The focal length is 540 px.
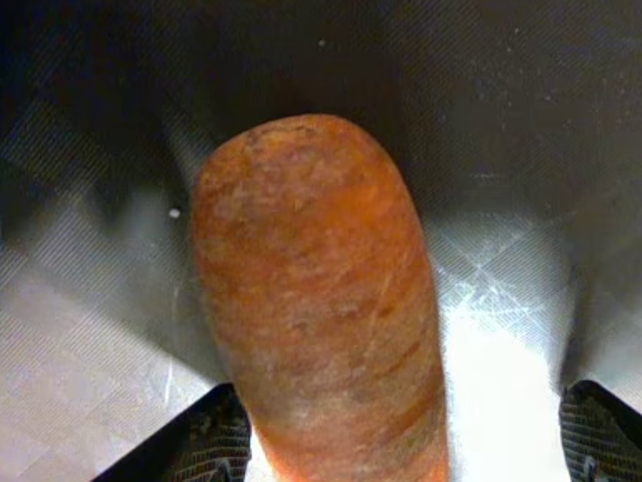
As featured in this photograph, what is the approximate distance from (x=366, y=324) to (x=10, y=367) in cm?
7.7

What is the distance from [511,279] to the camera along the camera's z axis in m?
0.089

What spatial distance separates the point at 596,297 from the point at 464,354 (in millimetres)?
26

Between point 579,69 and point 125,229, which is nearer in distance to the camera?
point 579,69

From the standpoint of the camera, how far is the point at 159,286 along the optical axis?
9.7 centimetres

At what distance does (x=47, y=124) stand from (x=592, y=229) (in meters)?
0.084

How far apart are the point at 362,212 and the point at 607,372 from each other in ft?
0.220

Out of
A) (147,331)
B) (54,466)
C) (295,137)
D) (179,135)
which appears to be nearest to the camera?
(295,137)

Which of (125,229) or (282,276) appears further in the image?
(125,229)

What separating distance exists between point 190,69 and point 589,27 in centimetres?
5.5

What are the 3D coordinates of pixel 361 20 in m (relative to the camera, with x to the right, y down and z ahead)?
(0.005, -0.029, 0.071)

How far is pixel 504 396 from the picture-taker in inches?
4.04

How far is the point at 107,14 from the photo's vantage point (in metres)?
0.075

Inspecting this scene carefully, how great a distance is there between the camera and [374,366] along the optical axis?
0.070 meters

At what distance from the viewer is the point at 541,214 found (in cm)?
8.2

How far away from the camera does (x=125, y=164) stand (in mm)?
86

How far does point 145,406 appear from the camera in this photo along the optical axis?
11.3 cm

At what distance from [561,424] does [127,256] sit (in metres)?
0.082

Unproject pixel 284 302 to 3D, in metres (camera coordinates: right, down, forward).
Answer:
(-0.004, 0.007, 0.066)

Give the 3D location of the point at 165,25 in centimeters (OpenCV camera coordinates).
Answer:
(-2.0, -2.9, 7.4)

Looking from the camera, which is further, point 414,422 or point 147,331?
point 147,331

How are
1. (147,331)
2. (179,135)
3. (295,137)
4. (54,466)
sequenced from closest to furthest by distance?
(295,137)
(179,135)
(147,331)
(54,466)

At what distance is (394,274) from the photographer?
0.066 metres
